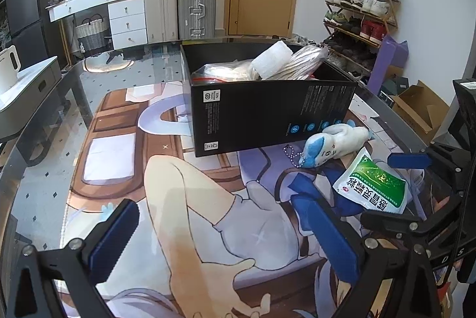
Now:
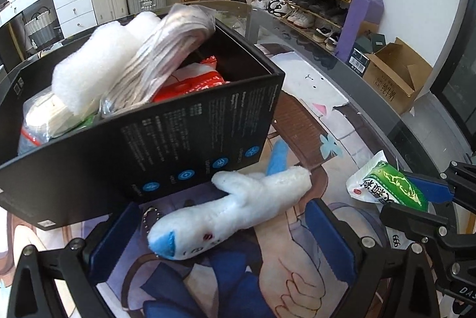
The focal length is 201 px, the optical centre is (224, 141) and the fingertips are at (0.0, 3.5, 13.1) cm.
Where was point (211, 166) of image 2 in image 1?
[321, 125]
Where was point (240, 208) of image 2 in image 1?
[344, 135]
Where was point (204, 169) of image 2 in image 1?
[318, 126]
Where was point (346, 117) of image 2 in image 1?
[378, 122]
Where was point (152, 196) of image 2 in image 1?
[291, 138]
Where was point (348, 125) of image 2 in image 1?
[379, 127]
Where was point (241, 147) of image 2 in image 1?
[335, 117]
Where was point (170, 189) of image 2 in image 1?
[300, 135]
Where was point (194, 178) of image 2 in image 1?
[312, 131]
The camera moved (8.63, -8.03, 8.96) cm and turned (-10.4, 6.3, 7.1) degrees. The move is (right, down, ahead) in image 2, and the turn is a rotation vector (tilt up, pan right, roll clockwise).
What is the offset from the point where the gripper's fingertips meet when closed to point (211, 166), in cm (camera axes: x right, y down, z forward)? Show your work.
In image 1: (321, 125)
Lens distortion: small
With the camera's turn undone = (321, 125) rotated by (10.4, -6.3, -7.1) degrees = (293, 78)
Shift in y = 78 - 166 = -88 px
Pixels from centre = 78 - 141 = -63 px
Depth = (focal length * move down - pixels from centre * move ahead) / shift = (201 * (-8.03) - (-63) * 8.96) / (-88) = (-1614.03 - (-564.48)) / (-88) = -1049.55 / (-88) = 11.9 cm
Right of the camera = (x - centre x) * depth / focal length = (211 - 224) * 11.9 / 201 = -0.8 cm
Down from the camera = (y - centre y) * depth / focal length = (166 - 141) * 11.9 / 201 = 1.5 cm
Offset = (right, down, depth) - fingertips = (-0.8, 1.5, 11.9) - (0.0, 3.5, 13.1) = (-0.8, -2.0, -1.2) cm
Between the fingers? no
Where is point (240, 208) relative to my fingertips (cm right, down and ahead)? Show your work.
In image 1: (344, 135)
Lens distortion: large, but it has little effect on this depth
With the camera's turn undone = (344, 135) rotated by (10.4, -6.3, -7.1) degrees = (315, 86)
Shift in y = 86 - 208 = -122 px
Pixels from centre = 86 - 141 = -55 px
Depth = (focal length * move down - pixels from centre * move ahead) / shift = (201 * (-8.03) - (-55) * 8.96) / (-122) = (-1614.03 - (-492.8)) / (-122) = -1121.23 / (-122) = 9.2 cm
Right of the camera: about 0.8 cm
Down from the camera: about 3.2 cm
Offset = (right, down, depth) - fingertips = (0.8, 3.2, 9.2) - (0.0, 3.5, 13.1) = (0.8, -0.3, -3.9) cm
Between the fingers? maybe
